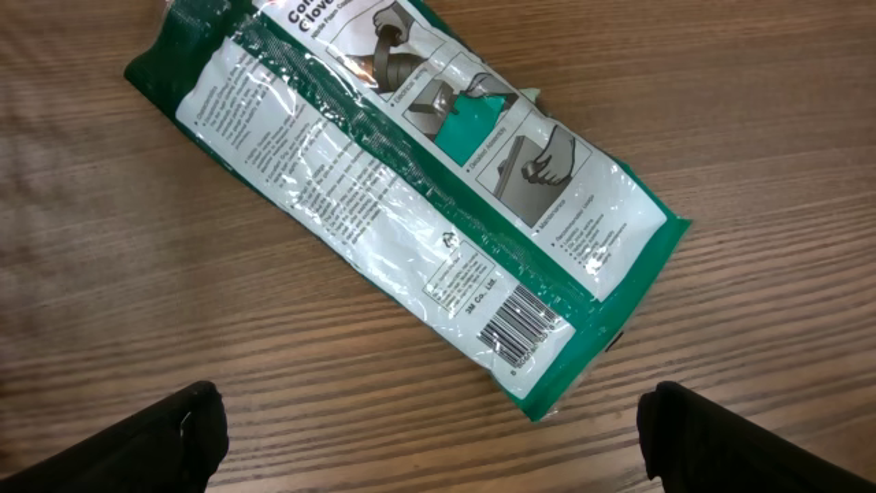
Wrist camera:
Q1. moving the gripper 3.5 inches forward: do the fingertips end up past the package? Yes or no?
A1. no

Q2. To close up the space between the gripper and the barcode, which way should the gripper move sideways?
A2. right

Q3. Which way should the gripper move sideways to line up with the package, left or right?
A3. right

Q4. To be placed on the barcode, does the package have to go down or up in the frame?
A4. down

